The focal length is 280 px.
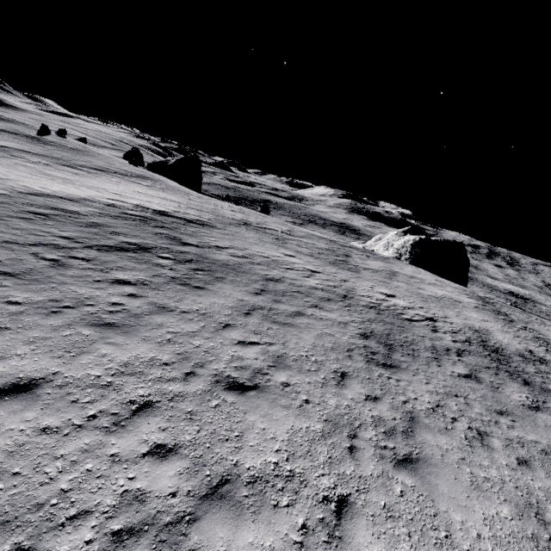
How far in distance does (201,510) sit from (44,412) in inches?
127

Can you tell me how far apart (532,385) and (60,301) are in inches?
739

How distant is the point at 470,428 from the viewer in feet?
26.6

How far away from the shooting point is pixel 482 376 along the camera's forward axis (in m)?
11.7

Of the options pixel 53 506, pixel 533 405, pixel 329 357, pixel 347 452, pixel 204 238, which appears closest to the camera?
pixel 53 506

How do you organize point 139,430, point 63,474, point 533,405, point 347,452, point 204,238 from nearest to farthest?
point 63,474
point 139,430
point 347,452
point 533,405
point 204,238

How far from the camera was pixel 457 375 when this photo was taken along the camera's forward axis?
11.1m

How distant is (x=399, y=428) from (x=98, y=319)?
8.61m

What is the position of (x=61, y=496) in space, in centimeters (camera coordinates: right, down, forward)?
(-298, 308, 384)

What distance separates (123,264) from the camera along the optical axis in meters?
11.3

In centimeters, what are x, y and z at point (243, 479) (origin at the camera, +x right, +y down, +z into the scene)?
(-56, 355, 479)

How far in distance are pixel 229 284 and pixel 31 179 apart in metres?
17.8

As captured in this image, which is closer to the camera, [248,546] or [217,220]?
[248,546]

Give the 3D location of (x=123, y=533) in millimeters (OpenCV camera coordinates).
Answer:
(-2027, 3440, 3676)

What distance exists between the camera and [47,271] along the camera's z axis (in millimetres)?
9133

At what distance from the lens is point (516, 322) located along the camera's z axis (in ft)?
75.0

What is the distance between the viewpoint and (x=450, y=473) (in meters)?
6.30

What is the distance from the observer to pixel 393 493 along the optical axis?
539 centimetres

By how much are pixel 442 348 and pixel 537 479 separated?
679 cm

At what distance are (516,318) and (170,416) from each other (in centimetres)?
2972

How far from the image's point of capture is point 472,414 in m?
8.84

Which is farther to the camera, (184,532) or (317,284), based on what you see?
(317,284)
